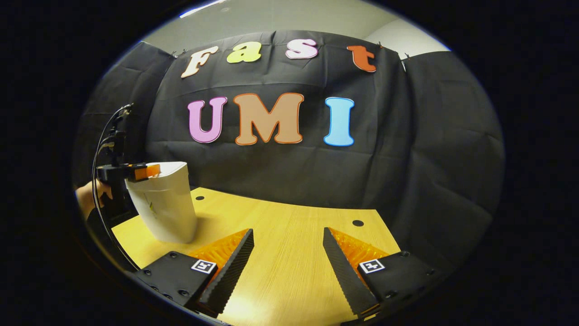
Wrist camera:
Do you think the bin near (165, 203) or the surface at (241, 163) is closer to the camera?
the bin near (165, 203)
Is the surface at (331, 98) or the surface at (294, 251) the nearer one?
the surface at (294, 251)
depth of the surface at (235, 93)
27 in
